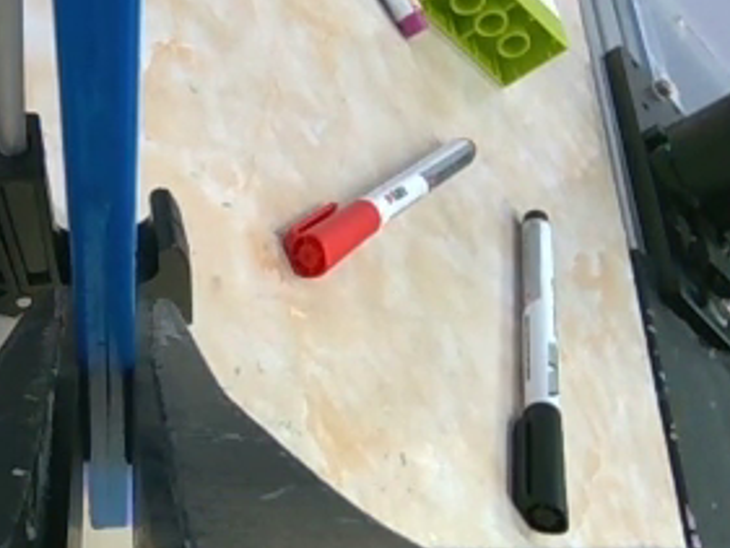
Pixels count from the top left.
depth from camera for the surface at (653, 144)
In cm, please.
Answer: 59.7cm
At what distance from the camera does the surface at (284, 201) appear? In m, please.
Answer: 0.310m
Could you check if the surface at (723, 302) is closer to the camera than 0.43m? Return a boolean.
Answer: false
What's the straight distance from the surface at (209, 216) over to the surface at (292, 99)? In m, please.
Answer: 0.076m
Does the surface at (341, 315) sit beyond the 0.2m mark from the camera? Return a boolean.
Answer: true
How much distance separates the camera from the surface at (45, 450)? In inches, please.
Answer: 3.6in
